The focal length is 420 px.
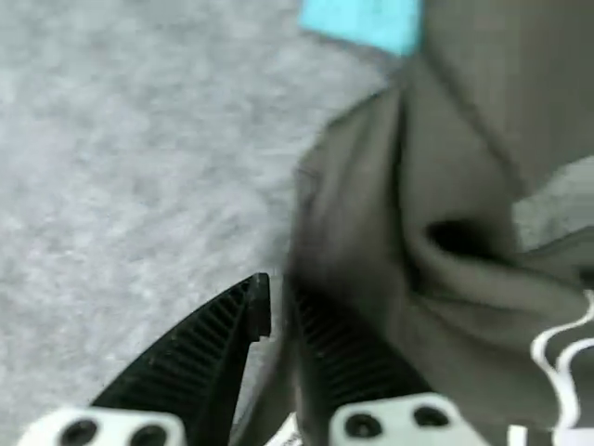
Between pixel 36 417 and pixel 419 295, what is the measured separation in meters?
0.141

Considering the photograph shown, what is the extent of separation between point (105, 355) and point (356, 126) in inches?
4.34

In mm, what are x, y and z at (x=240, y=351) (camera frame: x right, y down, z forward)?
(-11, 34, 108)

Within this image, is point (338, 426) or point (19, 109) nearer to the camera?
point (338, 426)

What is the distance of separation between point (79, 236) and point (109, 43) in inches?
2.19

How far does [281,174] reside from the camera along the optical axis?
0.119 m

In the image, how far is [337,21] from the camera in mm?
103

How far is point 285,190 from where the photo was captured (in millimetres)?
121

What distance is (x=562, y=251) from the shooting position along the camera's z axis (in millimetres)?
123

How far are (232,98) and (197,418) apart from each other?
2.98 inches

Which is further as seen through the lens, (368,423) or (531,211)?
(531,211)

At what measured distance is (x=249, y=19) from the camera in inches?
4.09

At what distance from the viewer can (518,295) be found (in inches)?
4.71

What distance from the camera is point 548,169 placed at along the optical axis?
0.117 meters

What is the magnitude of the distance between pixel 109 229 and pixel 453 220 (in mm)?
99

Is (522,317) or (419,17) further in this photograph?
(522,317)

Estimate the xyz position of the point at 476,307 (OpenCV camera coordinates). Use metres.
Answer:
(0.056, 0.026, 0.124)

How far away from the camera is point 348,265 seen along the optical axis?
0.402 feet

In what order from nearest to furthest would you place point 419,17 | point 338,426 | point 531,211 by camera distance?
point 338,426 < point 419,17 < point 531,211

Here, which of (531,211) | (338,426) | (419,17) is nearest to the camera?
(338,426)

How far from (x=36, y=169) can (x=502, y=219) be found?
131 millimetres

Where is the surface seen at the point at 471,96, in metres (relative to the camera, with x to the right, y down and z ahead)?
(0.046, -0.030, 0.106)

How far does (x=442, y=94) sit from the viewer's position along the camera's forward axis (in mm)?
106
